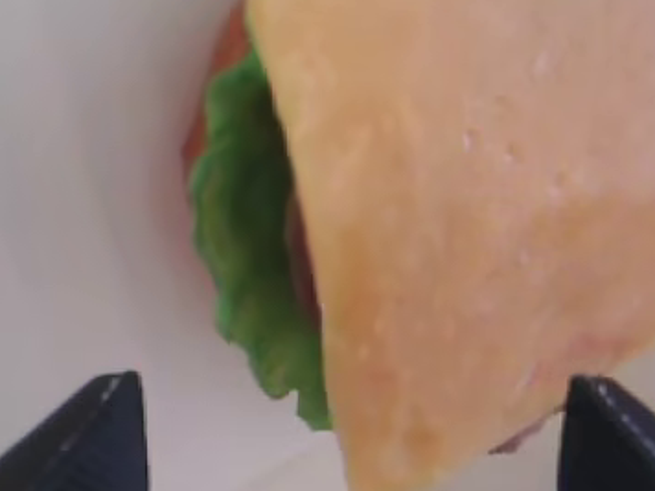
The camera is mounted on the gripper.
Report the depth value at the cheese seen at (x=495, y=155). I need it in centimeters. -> 13.8 cm
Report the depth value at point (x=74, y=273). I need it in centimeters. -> 16.0 cm
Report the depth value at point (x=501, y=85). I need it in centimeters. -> 13.5 cm
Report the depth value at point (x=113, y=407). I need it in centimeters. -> 10.6 cm
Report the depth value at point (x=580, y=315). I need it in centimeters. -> 15.7 cm
